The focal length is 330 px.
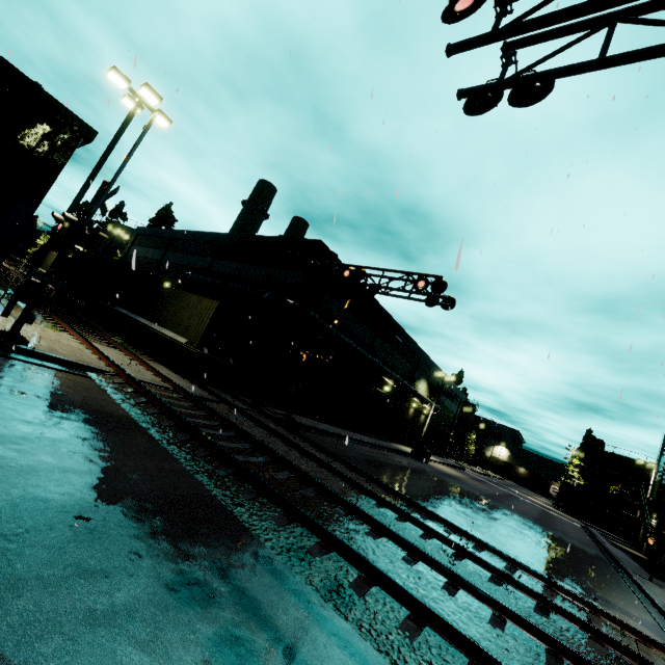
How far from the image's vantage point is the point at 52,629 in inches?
99.7

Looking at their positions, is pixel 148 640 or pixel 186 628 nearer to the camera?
pixel 148 640

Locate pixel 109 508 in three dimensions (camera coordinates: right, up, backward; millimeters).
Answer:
(-2854, -2255, -4258)

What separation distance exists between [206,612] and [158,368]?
14200 millimetres

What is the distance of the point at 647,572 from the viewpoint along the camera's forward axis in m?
21.4

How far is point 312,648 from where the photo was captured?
11.3 feet

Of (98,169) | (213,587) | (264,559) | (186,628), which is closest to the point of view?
(186,628)

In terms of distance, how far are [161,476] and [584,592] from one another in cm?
1319

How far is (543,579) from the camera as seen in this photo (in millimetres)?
8625

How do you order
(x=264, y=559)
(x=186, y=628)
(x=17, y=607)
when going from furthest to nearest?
(x=264, y=559), (x=186, y=628), (x=17, y=607)

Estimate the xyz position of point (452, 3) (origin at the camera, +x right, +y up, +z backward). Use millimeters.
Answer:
(1850, 5069, -5125)

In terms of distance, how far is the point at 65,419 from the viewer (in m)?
6.33

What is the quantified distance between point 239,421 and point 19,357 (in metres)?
6.61

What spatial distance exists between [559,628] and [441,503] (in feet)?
28.4

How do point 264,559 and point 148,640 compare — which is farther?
point 264,559

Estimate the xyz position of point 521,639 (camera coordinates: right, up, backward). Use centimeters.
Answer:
(295, -480, -520)

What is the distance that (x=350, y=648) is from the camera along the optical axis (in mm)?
3689

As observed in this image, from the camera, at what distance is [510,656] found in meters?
4.61

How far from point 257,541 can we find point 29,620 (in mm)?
2921

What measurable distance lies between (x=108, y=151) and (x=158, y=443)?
12.1m

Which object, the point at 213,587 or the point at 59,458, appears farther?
the point at 59,458

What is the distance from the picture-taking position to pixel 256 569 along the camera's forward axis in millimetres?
4336

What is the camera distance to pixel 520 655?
187 inches
